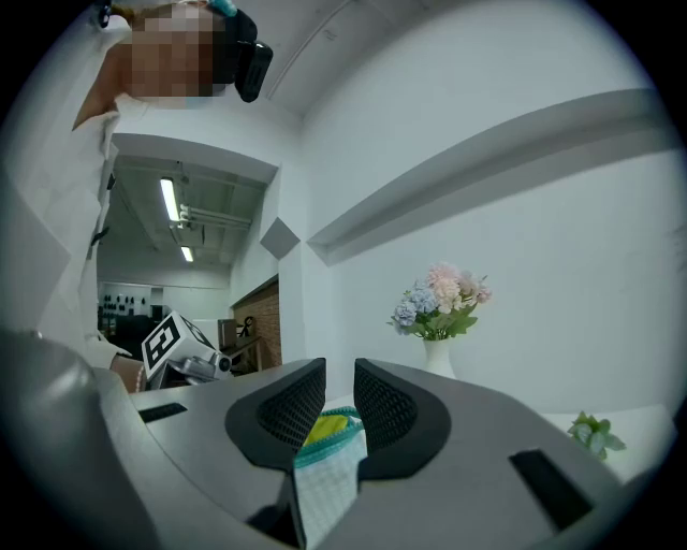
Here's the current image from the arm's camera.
(1) Along the viewing direction, how far away is the spot at pixel (392, 427)?
Solution: Somewhere near 2.4 in.
(2) Along the viewing direction, how far away is the spot at pixel (200, 358)?
Solution: Somewhere near 5.4 in.
(3) Along the viewing direction, how far away is the spot at pixel (312, 342)?
Solution: Somewhere near 32.6 in.
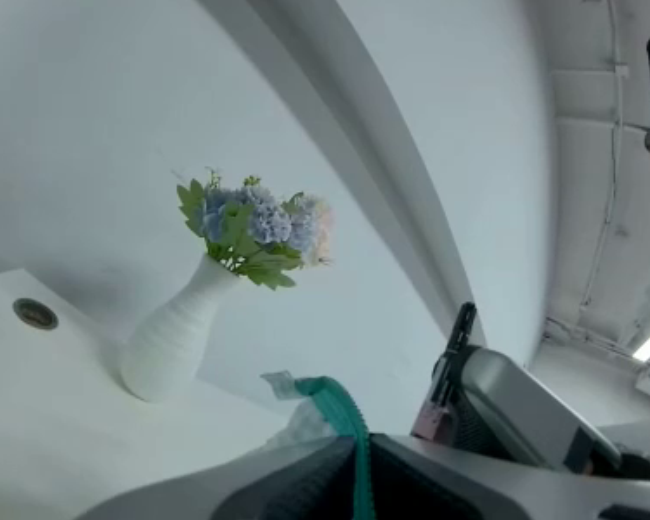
(4) Along the viewing direction, how far away is the spot at pixel (146, 271)?
Solution: Somewhere near 19.3 in.
(5) Along the viewing direction, how far away is the spot at pixel (510, 247)?
Solution: Somewhere near 49.3 in.
(6) Along the viewing direction, how far away is the spot at pixel (149, 281)?
Solution: Somewhere near 19.6 in.
